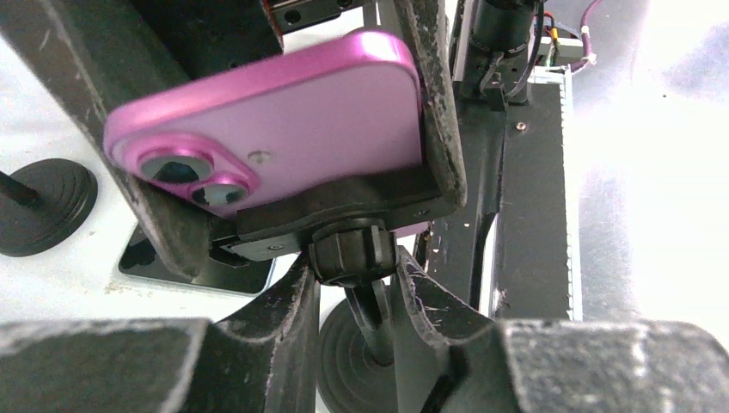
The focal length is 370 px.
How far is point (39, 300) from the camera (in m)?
0.342
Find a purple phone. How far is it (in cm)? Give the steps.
Location: (299, 120)
Endpoints: (129, 171), (419, 89)
Apparent span = √((419 − 129)² + (171 − 89)²) = 301 px
Actual span ≈ 6.3 cm
Depth = focal length × actual span ÷ apparent span = 370 × 6.3 ÷ 301 = 7.7 cm
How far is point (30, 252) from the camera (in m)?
0.364
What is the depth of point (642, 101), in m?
0.391
